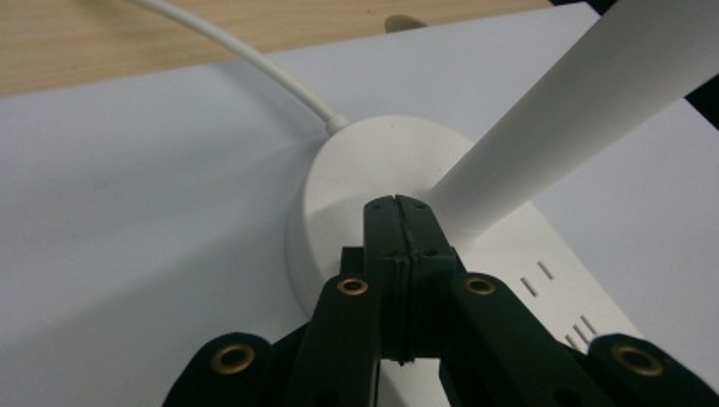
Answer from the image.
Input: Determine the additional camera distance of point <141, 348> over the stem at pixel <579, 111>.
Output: 3.2cm
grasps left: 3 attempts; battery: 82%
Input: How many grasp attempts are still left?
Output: There are 3 attempts left.
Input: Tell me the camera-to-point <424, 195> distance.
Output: 13.3cm
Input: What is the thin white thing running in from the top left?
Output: It is a white cable attached to the round base.
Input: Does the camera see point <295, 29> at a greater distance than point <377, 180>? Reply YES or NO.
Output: YES
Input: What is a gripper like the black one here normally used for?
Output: Grasping and moving objects.
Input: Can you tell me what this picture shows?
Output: A black gripper is held over a white device with a round base, a thick white post and a cable, resting on a white sheet on a wooden surface.
